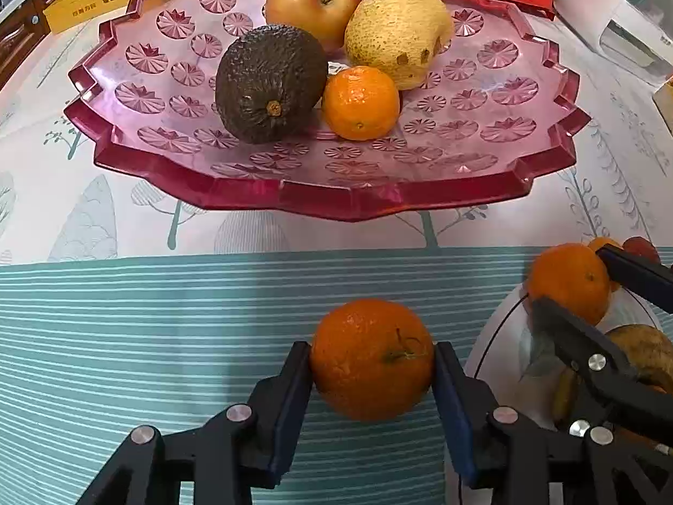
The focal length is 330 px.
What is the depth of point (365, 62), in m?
0.159
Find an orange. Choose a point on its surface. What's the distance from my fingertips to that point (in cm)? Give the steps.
Where the fingertips would meet: pixel (366, 354), depth ≈ 13.1 cm
Orange: pixel (371, 360), depth ≈ 10.0 cm
Forward = object depth - fingertip depth = 10.0 - 13.1 = -3.1 cm
Right of the fingertips ≈ 0.2 cm
Down from the fingertips ≈ -0.6 cm
Straight-line distance = sqrt(forward^2 + right^2 + down^2) = sqrt((-3.1)^2 + 0.2^2 + (-0.6)^2) = 3.2 cm
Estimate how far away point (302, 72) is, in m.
0.127
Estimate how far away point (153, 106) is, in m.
0.123
